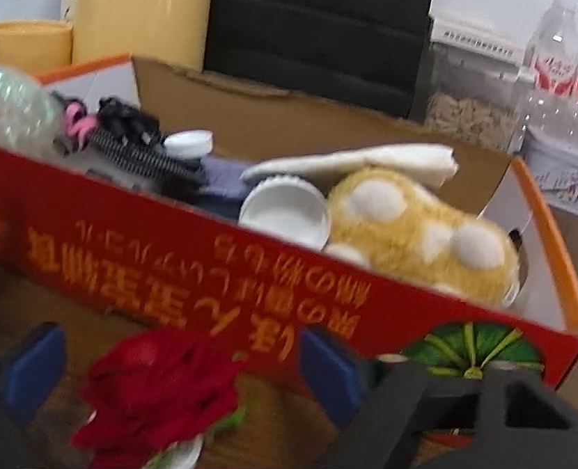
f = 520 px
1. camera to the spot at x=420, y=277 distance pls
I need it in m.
0.224 m
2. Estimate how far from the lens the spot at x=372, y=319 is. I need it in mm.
183 mm
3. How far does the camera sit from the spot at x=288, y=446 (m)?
0.186 m
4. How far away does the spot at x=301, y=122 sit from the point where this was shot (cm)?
39.3 cm
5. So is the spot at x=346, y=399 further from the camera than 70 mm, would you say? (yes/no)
yes
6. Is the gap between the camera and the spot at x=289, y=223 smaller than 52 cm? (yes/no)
yes
